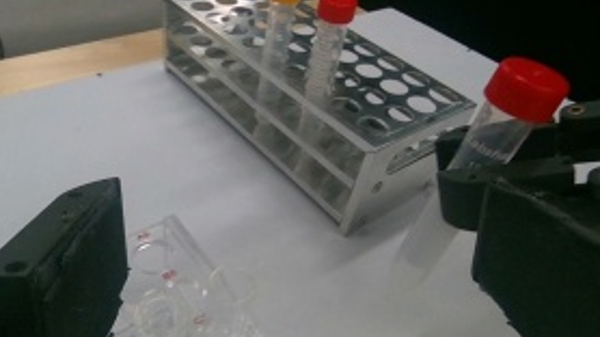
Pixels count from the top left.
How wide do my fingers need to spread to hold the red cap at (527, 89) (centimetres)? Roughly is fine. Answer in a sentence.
The width across the red cap at (527, 89) works out to 2 centimetres.
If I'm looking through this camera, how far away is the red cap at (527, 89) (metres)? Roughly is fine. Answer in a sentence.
From the lens, the red cap at (527, 89) is about 0.13 metres away.
